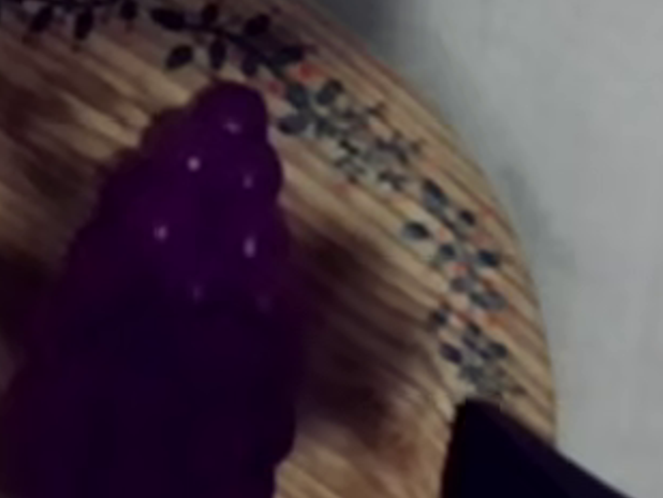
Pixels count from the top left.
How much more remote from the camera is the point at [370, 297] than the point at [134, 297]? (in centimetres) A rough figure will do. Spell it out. five centimetres
